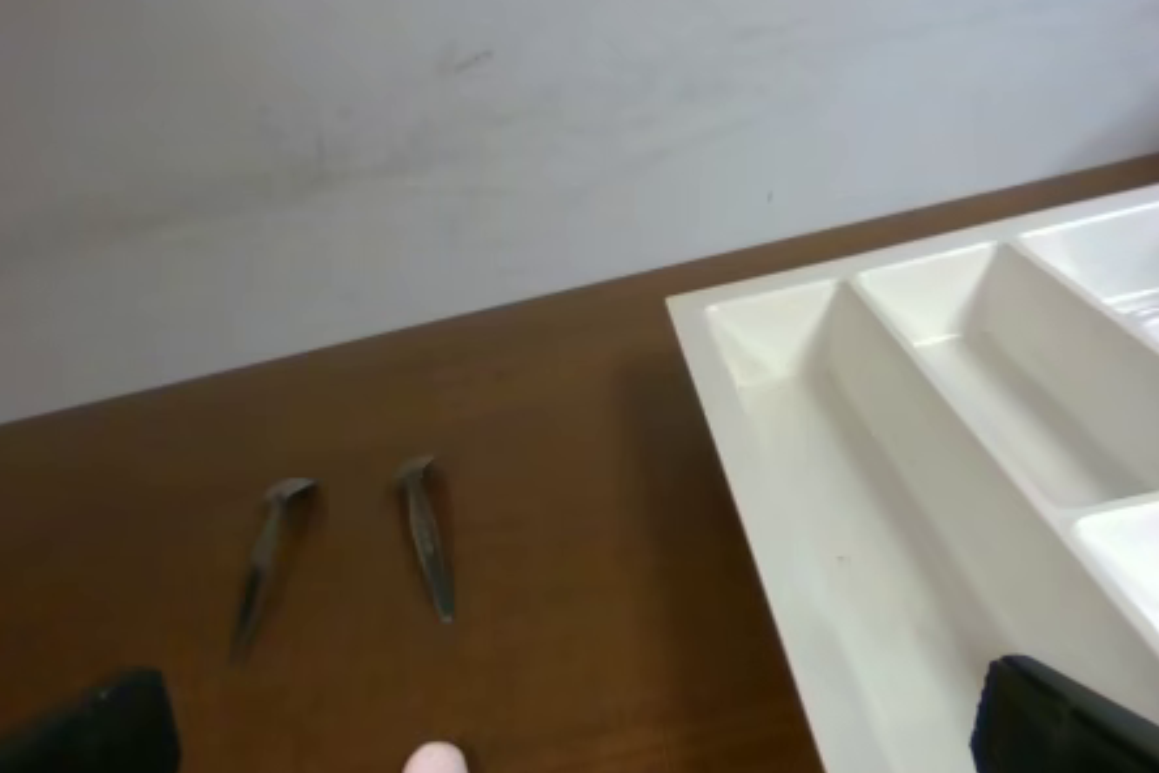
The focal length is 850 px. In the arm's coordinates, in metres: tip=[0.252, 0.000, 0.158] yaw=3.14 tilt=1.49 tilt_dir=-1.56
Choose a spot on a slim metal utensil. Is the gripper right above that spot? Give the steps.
Slim metal utensil: at (418, 513)
Going straight down, the gripper lands: below the image
Offset right in the image: about -0.118 m
Offset up in the image: about 0.270 m
Image right, in the arm's axes = (cos(yaw), sin(yaw)) = (cos(3.14), sin(3.14)) = (-1.000, 0.002)
Image up, in the arm's axes = (-sin(yaw), cos(yaw)) = (-0.002, -1.000)
Move = offset right * image right + offset up * image up = -0.118 * (-1.000, 0.002) + 0.270 * (-0.002, -1.000) = (0.117, -0.270) m
New position = tip + move = (0.252, 0.000) + (0.117, -0.270) = (0.369, -0.270) m
Length of the move = sqrt(0.117^2 + (-0.270)^2) = 0.294 m
Lined up (within 0.02 m)? 0.294 >= 0.02, so no
